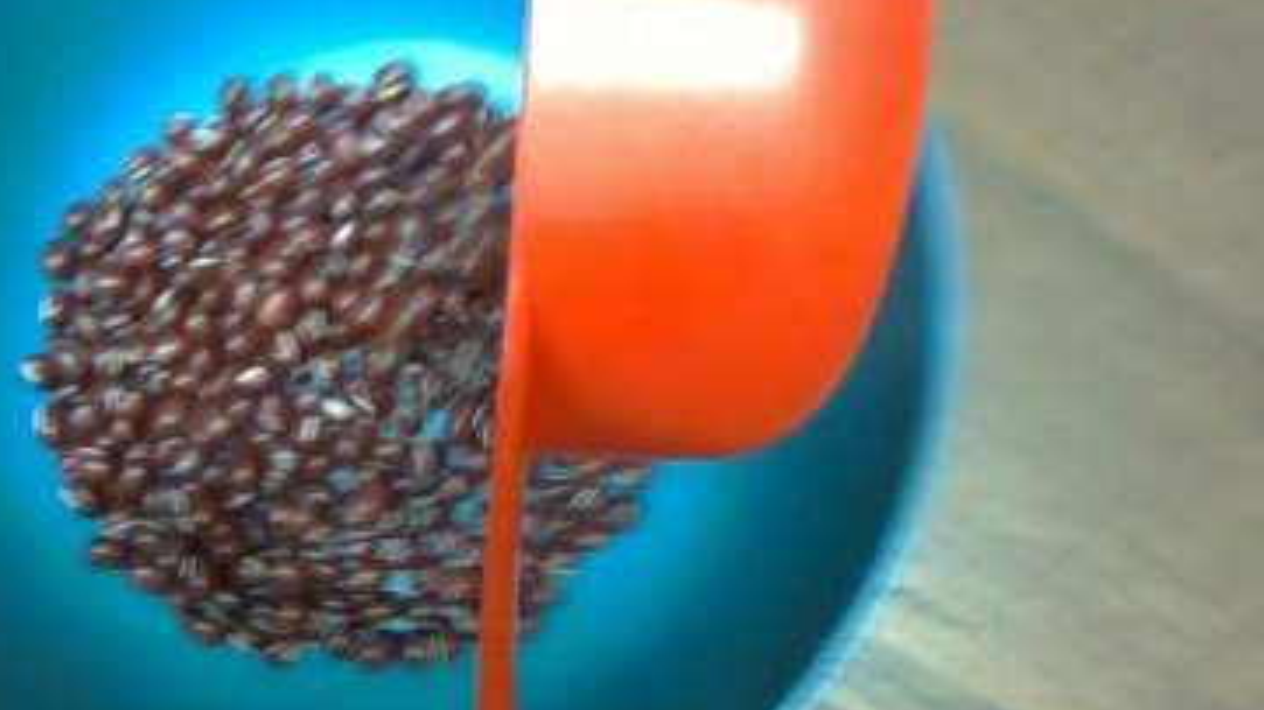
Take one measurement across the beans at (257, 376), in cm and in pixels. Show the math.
Physical span ~ 10.6 cm
Endpoints: (237, 646), (280, 74)
Span in pixels = sqrt((280 - 237)**2 + (646 - 74)**2) = 574 px
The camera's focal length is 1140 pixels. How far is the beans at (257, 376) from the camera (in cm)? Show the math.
Distance = focal length * physical span / span in pixels = 1140 * 10.6 / 574 = 21.1 cm
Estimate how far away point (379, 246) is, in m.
0.206
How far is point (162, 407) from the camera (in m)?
0.200
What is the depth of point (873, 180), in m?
0.095
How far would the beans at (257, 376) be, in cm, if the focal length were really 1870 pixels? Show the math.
Distance = focal length * physical span / span in pixels = 1870 * 10.6 / 574 = 34.5 cm
